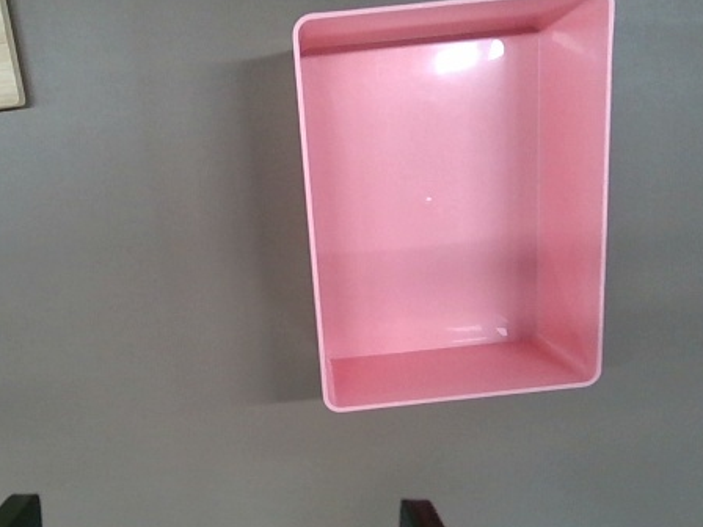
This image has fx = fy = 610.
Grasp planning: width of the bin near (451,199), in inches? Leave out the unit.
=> 10.0
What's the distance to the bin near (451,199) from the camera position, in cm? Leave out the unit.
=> 57.7
